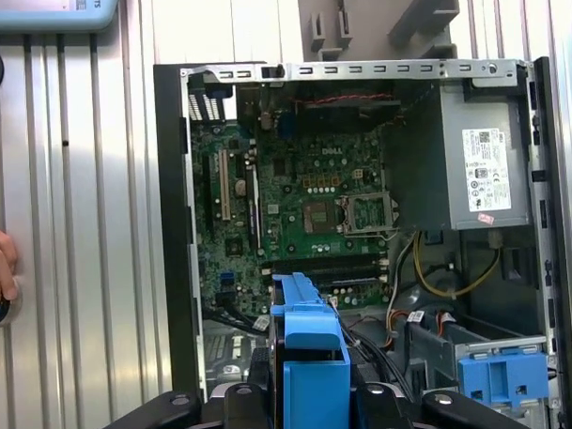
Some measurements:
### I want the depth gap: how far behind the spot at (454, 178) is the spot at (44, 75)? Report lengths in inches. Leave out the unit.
4.7

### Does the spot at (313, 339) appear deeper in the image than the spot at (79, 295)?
nope

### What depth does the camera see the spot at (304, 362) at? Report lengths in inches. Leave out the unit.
4.7

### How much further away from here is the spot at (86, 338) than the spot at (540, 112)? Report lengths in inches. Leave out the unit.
3.9

